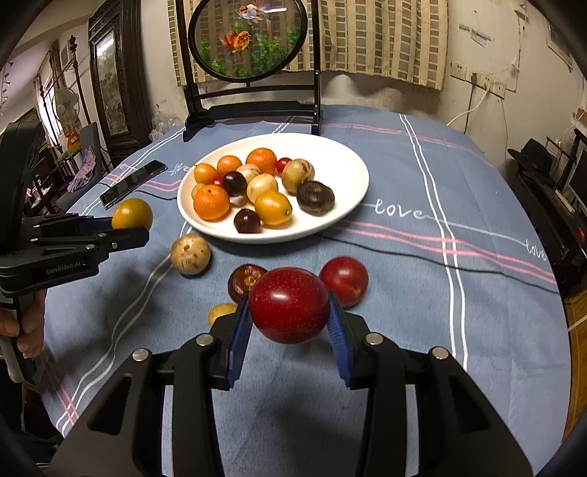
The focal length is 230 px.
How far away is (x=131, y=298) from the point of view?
194 mm

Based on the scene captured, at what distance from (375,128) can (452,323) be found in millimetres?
433

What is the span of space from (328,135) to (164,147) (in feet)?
1.31

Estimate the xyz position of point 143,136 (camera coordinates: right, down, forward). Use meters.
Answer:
(-1.040, -0.727, 1.225)

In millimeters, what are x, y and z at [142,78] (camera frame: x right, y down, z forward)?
(-1029, -1121, 1007)

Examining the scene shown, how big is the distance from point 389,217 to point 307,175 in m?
0.11

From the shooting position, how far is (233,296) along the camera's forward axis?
7.10 inches

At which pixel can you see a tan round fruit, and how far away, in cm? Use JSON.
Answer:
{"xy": [190, 253], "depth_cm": 20.0}

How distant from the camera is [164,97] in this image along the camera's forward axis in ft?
3.85

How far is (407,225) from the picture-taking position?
0.775 ft

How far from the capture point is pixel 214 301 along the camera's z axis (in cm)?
19.6

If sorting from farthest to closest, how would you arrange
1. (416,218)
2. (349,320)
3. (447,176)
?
1. (447,176)
2. (416,218)
3. (349,320)

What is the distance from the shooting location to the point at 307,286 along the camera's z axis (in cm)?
10.0

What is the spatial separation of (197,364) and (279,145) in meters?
0.36

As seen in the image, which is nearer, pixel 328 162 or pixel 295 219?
pixel 295 219

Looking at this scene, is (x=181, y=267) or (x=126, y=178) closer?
(x=181, y=267)

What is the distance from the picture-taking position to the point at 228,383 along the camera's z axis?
0.201 ft

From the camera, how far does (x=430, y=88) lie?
0.73 meters
